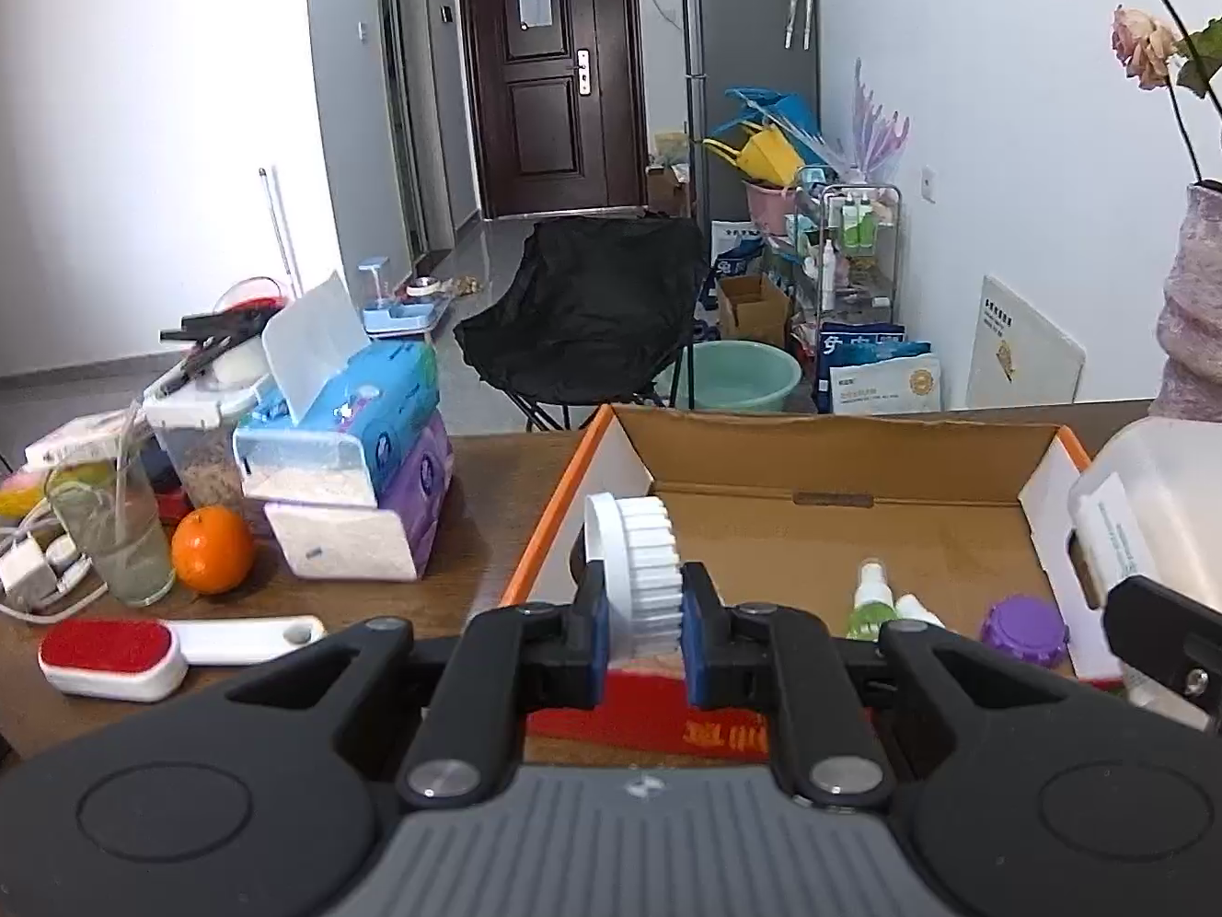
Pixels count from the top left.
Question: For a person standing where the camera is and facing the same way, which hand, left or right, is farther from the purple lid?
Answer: left

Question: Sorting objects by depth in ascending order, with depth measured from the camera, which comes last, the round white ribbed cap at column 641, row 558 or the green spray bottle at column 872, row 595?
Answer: the green spray bottle

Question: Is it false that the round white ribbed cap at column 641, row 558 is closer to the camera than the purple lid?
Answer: no

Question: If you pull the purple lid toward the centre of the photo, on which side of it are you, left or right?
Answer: left

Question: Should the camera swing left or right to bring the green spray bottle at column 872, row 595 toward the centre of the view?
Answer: right

